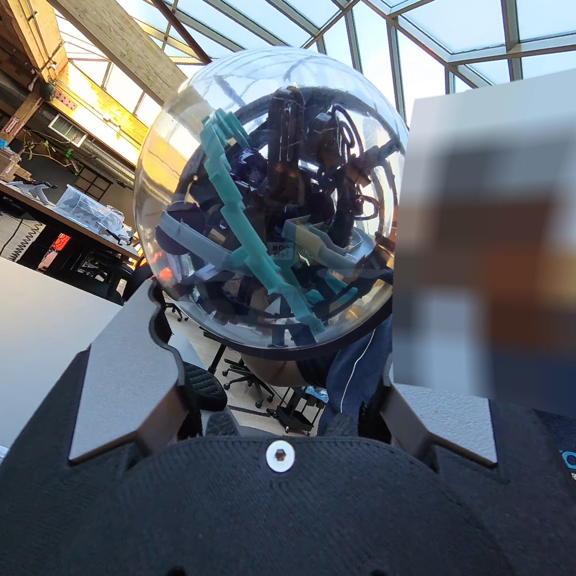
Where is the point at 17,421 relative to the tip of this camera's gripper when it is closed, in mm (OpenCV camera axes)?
(-224, 126, 48)

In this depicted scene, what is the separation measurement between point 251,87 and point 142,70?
4922mm

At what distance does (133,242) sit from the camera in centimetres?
313.0

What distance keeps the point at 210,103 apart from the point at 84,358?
0.338 ft

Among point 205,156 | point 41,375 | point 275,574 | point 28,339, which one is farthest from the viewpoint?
point 28,339

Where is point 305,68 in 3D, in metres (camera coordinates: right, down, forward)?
(0.007, -0.090, 0.099)

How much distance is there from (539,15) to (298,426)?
5.013 meters

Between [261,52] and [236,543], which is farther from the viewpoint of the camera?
[261,52]

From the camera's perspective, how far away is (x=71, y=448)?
0.182 feet

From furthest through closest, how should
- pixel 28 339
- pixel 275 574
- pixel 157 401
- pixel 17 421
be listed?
pixel 28 339
pixel 17 421
pixel 157 401
pixel 275 574

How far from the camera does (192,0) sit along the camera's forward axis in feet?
14.870

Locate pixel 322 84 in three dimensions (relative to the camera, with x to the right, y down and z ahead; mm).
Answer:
(14, -82, 97)

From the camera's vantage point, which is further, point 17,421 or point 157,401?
point 17,421

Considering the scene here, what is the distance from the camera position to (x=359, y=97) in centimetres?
10.0

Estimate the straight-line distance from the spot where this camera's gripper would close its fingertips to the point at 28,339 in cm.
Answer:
37.9

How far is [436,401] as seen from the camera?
0.064 meters

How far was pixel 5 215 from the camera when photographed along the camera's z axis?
10.850 feet

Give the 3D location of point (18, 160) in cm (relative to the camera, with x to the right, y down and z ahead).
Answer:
(-497.9, -235.8, 446.4)

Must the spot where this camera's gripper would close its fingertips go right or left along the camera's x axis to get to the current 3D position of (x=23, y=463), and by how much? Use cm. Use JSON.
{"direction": "left", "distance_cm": 5.7}

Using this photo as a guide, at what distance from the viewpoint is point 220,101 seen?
0.095 meters

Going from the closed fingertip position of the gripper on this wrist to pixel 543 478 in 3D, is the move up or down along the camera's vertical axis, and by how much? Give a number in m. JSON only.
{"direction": "down", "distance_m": 0.054}

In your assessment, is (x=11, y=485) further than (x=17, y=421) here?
No

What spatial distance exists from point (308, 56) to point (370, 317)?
0.379 ft

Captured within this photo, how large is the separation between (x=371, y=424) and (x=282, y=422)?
2.480m

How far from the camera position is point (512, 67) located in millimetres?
3117

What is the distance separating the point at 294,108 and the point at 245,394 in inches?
113.68

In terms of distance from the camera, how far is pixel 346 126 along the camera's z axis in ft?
0.320
